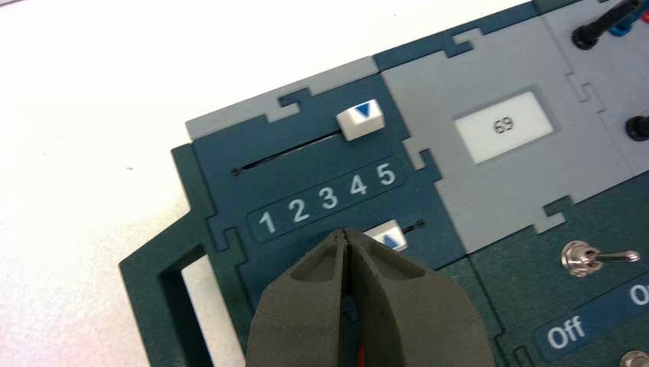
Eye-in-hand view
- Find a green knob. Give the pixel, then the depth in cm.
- no green knob in view
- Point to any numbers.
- x=327, y=199
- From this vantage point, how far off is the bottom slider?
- 14.5 centimetres
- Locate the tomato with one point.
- tomato not visible
